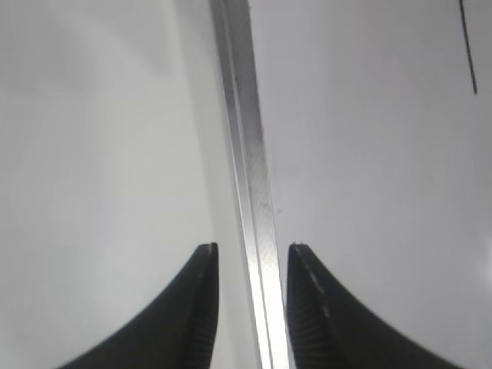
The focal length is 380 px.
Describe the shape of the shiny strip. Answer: It is long, straight and narrow.
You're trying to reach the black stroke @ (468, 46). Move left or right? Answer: Right
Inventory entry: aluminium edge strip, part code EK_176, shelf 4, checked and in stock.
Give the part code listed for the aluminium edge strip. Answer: EK_176
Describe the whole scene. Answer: The view is of a mostly bare, light grey surface with a shiny metallic strip running from the top down to the bottom. Two dark gripper fingers reach in from the bottom edge, one on each side of the strip. A thin black line enters from the top right.
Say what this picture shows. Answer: A narrow metallic strip runs across a plain pale grey surface, with two dark gripper fingers at the bottom edge.
